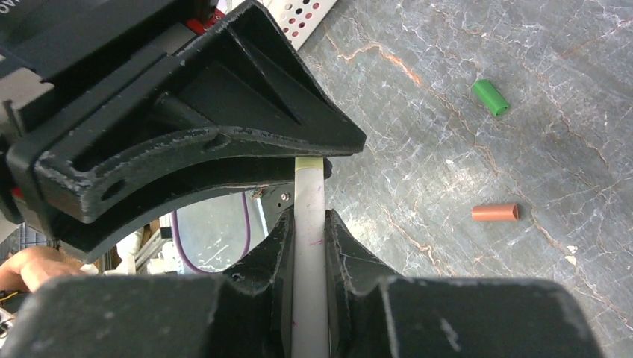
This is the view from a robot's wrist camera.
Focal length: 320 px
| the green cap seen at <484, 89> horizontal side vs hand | Right. |
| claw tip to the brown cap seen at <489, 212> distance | 16.6 cm. |
